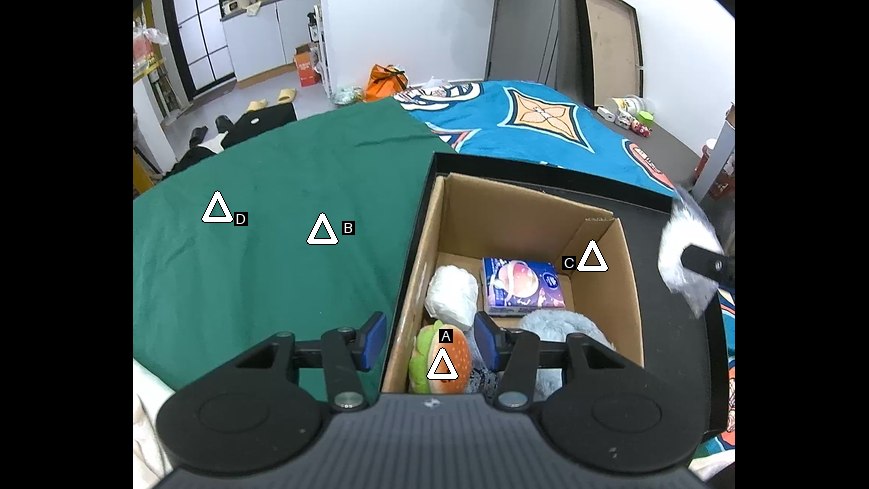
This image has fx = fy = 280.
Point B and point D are 19.4 centimeters apart.
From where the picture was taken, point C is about 20.4 centimeters away.
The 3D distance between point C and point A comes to 15.0 centimeters.
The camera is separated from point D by 31.4 centimeters.
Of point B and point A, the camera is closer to point A.
